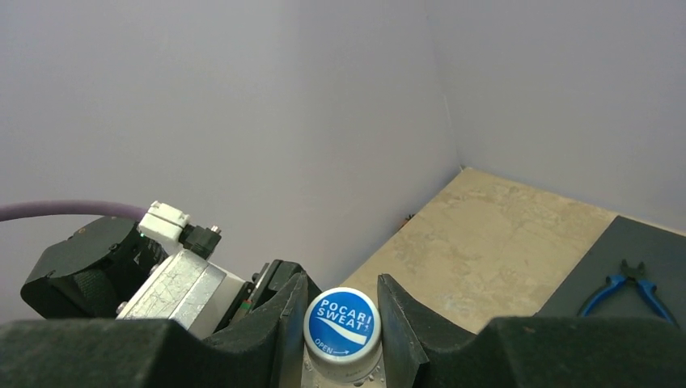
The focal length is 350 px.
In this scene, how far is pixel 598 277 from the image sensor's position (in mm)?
539

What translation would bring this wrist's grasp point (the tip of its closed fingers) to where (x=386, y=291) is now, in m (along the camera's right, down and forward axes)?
(0.014, -0.005, -0.031)

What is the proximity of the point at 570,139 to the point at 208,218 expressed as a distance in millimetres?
677

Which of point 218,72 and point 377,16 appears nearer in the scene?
point 218,72

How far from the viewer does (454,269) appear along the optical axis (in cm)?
70.7

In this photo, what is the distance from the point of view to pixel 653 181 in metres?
0.580

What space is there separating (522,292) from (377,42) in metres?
0.539

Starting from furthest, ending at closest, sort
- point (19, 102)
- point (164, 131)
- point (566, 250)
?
point (566, 250) → point (164, 131) → point (19, 102)

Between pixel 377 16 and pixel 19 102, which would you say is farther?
pixel 377 16

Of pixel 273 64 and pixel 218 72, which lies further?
pixel 273 64

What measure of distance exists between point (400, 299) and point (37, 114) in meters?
0.550

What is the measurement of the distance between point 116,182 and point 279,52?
1.064 feet

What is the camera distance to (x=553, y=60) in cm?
59.1

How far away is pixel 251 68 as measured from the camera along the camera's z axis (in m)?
0.568

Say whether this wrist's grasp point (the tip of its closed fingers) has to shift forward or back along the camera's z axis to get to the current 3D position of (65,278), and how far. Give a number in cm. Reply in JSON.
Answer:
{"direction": "forward", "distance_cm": 5.0}

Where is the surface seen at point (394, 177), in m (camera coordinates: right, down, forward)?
(0.105, -0.047, 0.815)

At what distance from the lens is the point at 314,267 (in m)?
0.765

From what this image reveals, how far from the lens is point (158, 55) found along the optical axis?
494 mm

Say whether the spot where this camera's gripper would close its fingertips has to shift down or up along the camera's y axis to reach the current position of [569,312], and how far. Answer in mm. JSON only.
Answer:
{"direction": "down", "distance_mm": 136}

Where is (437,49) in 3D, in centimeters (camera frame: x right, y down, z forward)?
(19.3, -32.4, 76.5)

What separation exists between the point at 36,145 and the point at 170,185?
0.550ft

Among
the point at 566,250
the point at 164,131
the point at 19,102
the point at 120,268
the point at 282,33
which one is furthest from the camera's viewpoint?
the point at 566,250

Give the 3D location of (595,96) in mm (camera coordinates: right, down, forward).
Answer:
(407, -167, 573)

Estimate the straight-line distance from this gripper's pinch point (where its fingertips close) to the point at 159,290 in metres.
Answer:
0.078

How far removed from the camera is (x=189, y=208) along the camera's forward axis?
0.582 metres

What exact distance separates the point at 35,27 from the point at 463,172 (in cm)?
84.9

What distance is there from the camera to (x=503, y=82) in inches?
27.21
